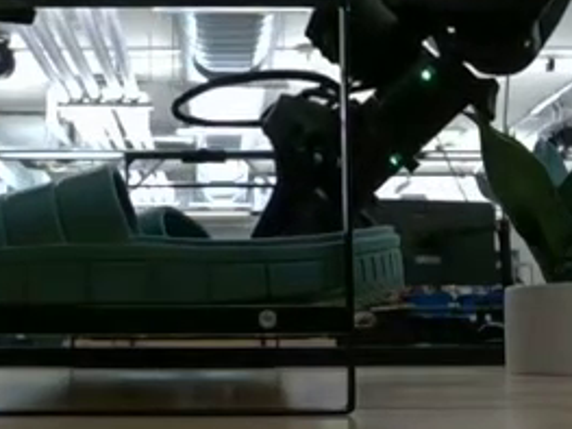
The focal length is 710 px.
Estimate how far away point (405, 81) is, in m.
0.517
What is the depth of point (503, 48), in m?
0.487
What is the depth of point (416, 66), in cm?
51.4
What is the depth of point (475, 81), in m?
0.504
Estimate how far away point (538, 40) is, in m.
0.511
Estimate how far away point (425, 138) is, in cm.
52.9
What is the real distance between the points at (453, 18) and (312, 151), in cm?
13.6
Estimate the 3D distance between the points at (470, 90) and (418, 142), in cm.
5.1
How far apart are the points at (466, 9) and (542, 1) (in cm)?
4.9
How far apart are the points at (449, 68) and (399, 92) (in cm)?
3.8
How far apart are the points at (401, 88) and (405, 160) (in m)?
0.055
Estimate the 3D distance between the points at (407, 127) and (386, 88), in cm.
3.5
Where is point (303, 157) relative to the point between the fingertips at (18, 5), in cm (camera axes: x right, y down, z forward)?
19.6, 9.9, 2.7
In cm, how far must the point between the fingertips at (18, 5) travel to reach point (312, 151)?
22.2
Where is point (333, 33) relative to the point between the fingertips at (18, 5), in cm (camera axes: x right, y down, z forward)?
22.5, -0.4, 7.3
